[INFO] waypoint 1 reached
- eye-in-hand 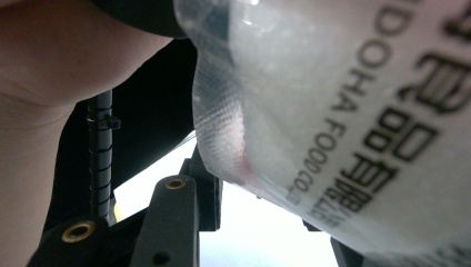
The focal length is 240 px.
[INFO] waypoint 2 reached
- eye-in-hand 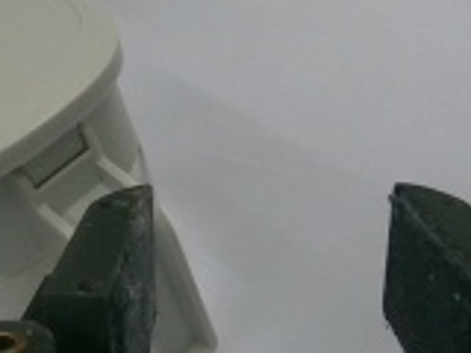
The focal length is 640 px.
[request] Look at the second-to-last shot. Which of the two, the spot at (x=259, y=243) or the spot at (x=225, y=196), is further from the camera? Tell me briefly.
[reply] the spot at (x=225, y=196)
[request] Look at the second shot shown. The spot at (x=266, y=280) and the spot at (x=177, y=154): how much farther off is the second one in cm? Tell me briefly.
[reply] Looks like 5.0cm.
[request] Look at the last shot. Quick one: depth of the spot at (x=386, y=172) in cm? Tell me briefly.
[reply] Somewhere near 26.8cm.
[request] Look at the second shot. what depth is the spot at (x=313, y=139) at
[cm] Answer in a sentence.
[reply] It's 28.6cm away.
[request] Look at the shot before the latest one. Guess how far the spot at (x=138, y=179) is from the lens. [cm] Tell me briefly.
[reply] About 37.4cm.
